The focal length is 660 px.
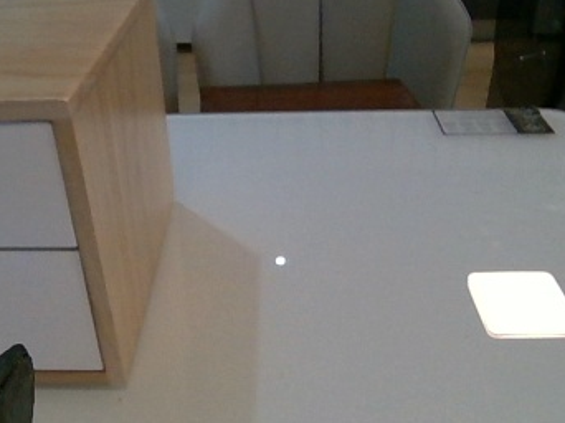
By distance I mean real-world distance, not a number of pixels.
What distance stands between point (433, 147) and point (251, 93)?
0.498 meters

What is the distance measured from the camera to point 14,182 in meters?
0.365

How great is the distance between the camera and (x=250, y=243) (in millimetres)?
632

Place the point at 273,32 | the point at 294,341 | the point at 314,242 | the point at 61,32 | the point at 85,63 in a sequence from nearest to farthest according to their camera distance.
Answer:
1. the point at 85,63
2. the point at 61,32
3. the point at 294,341
4. the point at 314,242
5. the point at 273,32

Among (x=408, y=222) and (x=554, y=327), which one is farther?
(x=408, y=222)

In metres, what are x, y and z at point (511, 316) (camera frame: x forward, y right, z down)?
(0.549, 0.188, 0.087)

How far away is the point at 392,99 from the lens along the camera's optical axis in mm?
1179

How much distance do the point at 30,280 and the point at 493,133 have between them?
2.085 feet

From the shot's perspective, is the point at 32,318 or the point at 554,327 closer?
the point at 32,318

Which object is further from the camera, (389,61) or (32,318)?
(389,61)

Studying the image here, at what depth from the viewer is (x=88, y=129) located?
1.228ft

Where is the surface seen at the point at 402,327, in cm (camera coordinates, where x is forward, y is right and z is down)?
(53.4, 9.6, 9.4)

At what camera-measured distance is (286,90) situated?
1.243 m

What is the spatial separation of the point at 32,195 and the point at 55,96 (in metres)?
0.062

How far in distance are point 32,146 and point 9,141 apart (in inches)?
0.50

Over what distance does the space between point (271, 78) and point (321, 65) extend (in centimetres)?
10.4

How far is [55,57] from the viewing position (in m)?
0.400

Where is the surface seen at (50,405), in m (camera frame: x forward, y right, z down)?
(0.444, -0.161, 0.134)

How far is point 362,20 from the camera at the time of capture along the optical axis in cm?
128.8

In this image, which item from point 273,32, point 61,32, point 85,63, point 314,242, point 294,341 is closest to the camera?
point 85,63

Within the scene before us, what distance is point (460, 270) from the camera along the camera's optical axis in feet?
1.975

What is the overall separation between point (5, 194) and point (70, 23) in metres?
0.160

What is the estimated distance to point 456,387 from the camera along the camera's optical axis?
47.9cm
